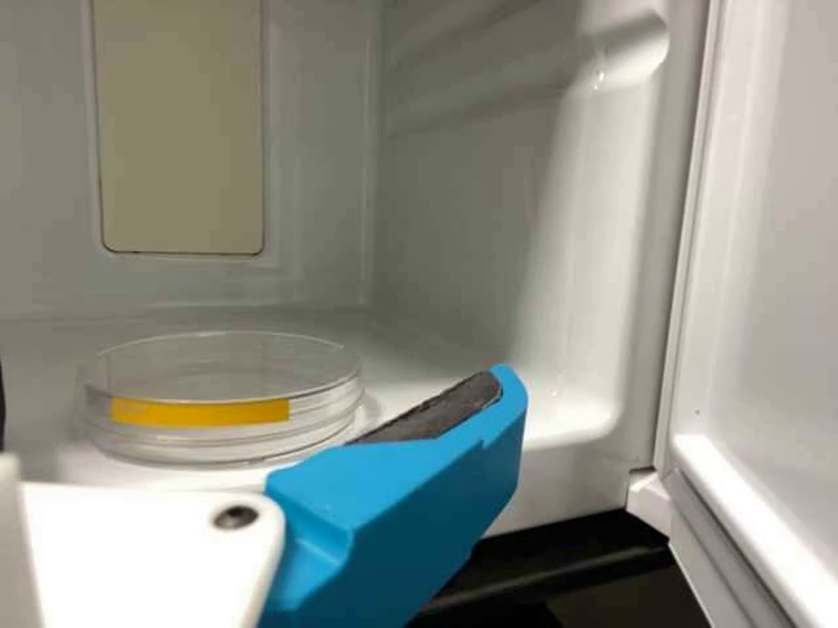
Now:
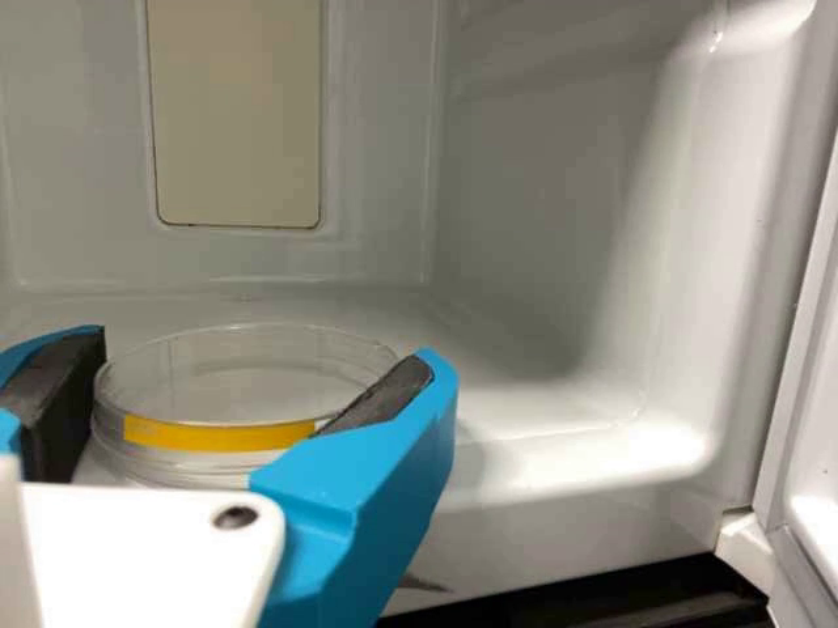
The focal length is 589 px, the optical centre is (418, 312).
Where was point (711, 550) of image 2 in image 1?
[623, 506]
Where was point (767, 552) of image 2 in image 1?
[667, 500]
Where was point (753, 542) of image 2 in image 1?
[655, 493]
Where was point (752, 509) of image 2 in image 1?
[654, 468]
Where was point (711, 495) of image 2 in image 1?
[620, 459]
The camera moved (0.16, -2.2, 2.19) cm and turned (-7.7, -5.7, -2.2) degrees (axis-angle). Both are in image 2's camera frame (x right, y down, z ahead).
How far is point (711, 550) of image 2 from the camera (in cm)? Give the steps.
Same point in image 1: (623, 506)
Lens distortion: small
Without the rotation = (623, 506) rotated by (7.7, 5.7, 2.2) degrees = (676, 436)
Disparity in y = 436 - 550 = -114 px
Pixels from centre = 436 - 312 = 124 px
Depth = (focal length * move down - pixels from centre * move ahead) / disparity = (589 * (-2.2) - 124 * 2.19) / (-114) = (-1295.8 - 271.56) / (-114) = -1567.36 / (-114) = 13.7 cm
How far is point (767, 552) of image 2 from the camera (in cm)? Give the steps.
Same point in image 1: (667, 500)
Lens distortion: small
Without the rotation = (667, 500) rotated by (7.7, 5.7, 2.2) degrees = (723, 433)
Disparity in y = 433 - 552 = -119 px
Pixels from centre = 433 - 312 = 121 px
Depth = (focal length * move down - pixels from centre * move ahead) / disparity = (589 * (-2.2) - 121 * 2.19) / (-119) = (-1295.8 - 264.99) / (-119) = -1560.79 / (-119) = 13.1 cm
